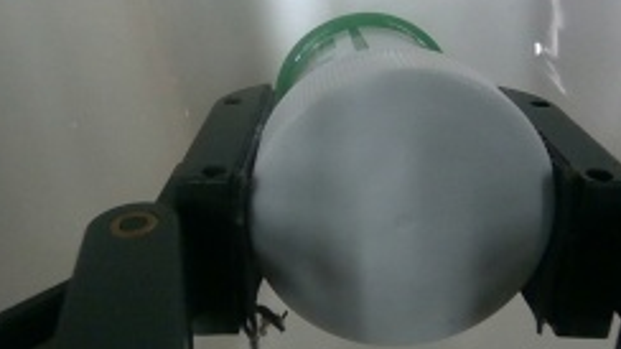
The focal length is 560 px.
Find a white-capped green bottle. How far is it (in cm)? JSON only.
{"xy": [403, 207], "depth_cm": 7.7}
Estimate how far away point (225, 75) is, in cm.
16.6
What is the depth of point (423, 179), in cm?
7.7
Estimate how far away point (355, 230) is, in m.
0.08
